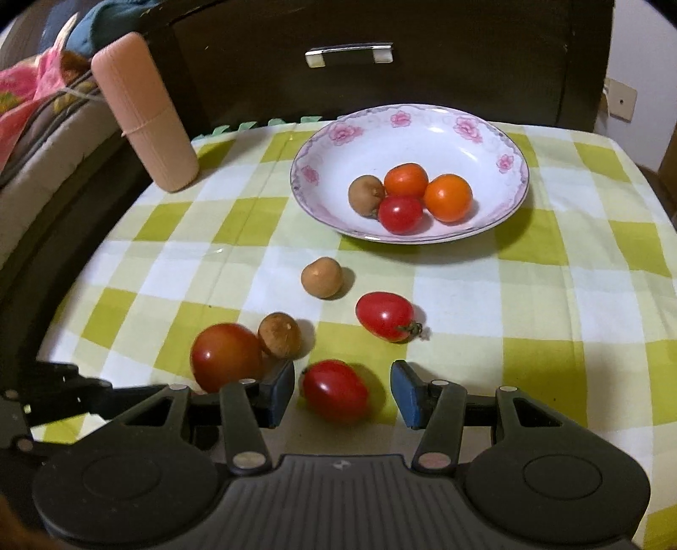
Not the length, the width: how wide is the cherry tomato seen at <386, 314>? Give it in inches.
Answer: My estimate is 1in.
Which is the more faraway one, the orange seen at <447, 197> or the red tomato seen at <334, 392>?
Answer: The orange, it's more distant.
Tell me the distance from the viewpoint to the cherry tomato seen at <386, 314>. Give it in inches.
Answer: Looks like 7in.
